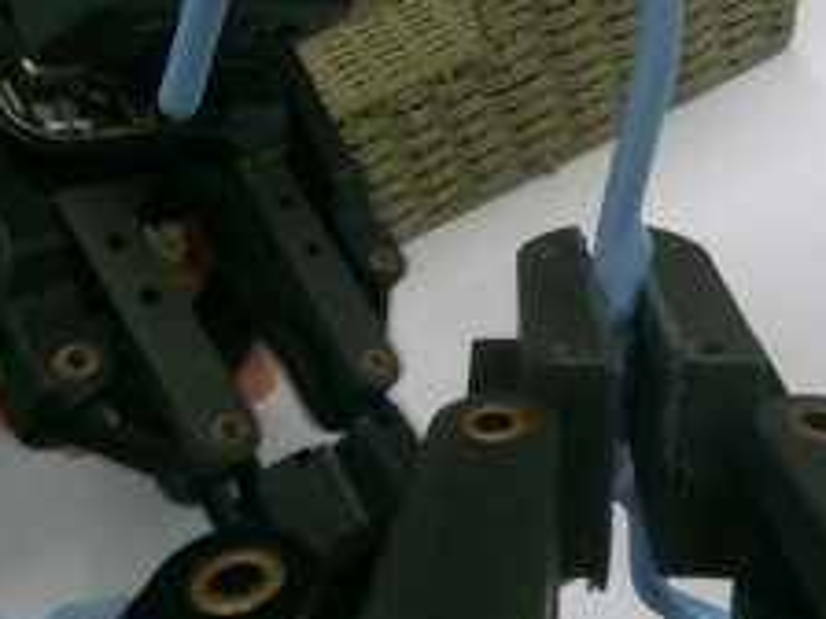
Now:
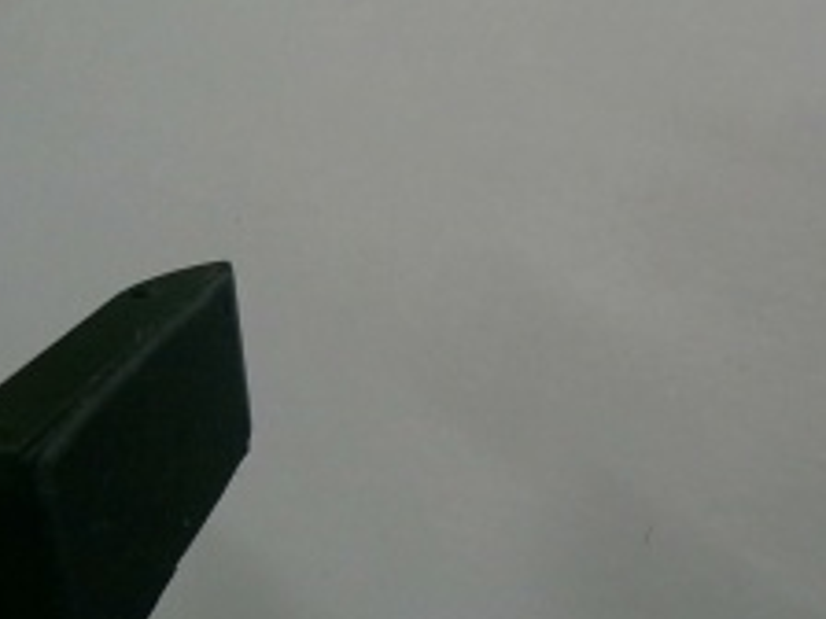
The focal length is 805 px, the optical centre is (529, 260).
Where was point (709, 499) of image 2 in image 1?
out of view
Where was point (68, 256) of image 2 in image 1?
out of view
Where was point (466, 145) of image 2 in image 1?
out of view
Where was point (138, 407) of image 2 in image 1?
on the gripper
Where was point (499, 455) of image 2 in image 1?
out of view
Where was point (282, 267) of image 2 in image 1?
out of view
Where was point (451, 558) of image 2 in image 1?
out of view
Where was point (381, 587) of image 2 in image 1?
out of view
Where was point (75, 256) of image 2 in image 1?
out of view
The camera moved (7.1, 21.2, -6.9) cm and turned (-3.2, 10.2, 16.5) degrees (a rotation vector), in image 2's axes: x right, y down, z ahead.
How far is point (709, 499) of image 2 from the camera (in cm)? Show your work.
Same point in image 1: out of view, so can't triangulate
Depth ≈ 17.6 cm
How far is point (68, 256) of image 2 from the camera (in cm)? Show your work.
Same point in image 1: out of view, so can't triangulate
Depth ≈ 25.4 cm
